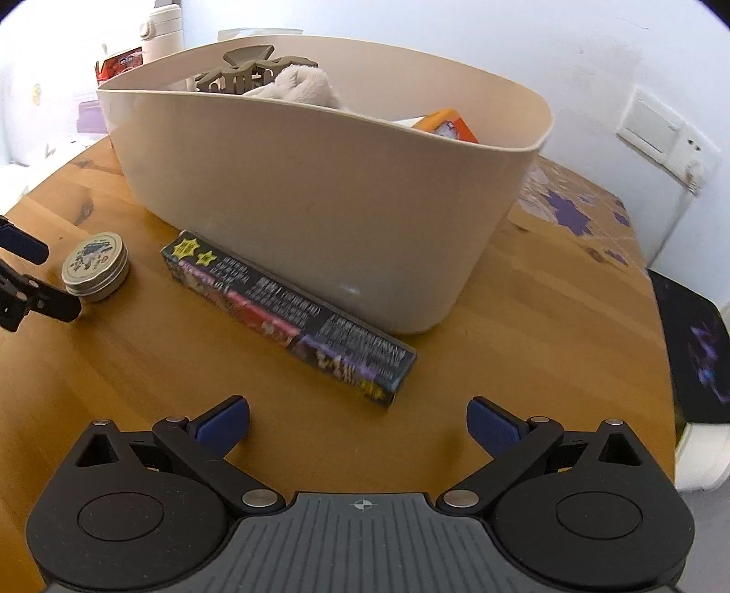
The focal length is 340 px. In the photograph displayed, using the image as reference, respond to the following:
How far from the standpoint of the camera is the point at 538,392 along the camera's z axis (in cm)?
16.4

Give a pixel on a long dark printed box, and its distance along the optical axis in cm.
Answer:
[288,314], 15.5 cm

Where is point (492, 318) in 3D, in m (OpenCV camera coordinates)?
(0.079, 0.003, 0.192)

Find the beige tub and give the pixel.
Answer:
(319, 192)

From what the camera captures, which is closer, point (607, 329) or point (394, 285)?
point (394, 285)

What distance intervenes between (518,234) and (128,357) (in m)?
0.283

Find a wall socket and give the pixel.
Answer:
(665, 137)

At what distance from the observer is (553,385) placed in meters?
0.167

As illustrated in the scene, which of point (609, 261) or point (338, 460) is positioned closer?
point (338, 460)

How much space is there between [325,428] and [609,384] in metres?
0.175

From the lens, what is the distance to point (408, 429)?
14.6cm

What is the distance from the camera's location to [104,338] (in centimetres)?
15.3

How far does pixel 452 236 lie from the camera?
12.5cm

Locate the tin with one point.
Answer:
(95,265)

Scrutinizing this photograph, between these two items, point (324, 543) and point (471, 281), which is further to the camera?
point (471, 281)

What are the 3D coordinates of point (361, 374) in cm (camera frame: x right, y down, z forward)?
(0.2, 2.6, 14.3)

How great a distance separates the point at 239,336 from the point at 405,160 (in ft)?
0.380

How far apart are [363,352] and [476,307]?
86mm

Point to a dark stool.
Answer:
(698,351)

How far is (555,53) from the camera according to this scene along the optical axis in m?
0.281

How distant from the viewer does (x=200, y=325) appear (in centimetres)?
16.7

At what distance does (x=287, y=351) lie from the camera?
164mm
